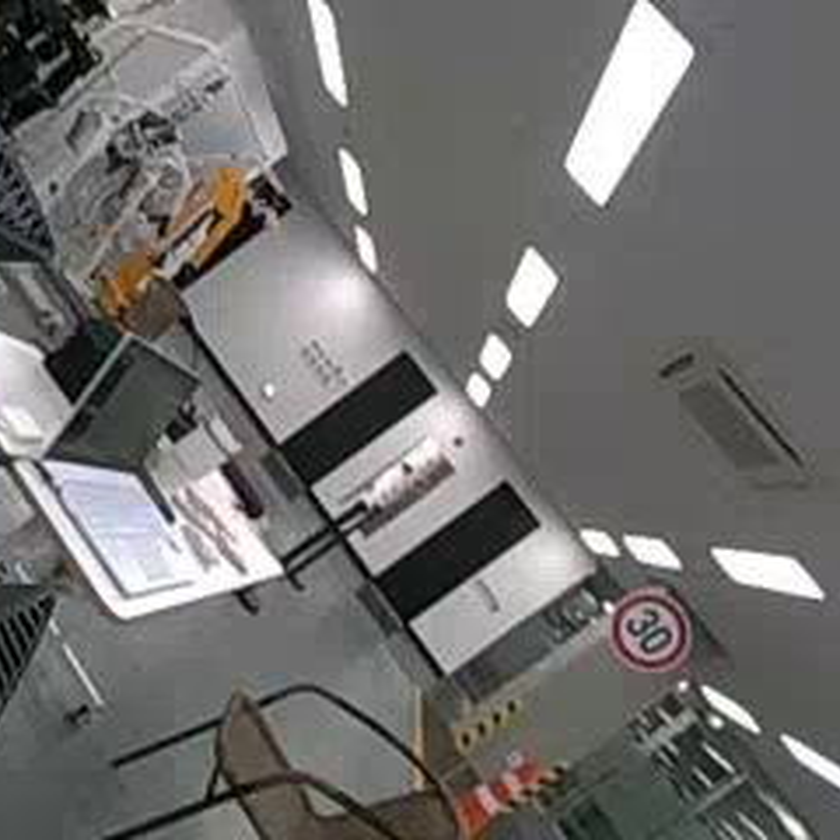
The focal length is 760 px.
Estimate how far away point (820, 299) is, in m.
2.77
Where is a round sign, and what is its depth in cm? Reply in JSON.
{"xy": [652, 624], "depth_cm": 438.4}
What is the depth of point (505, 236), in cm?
505.2
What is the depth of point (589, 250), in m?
4.16
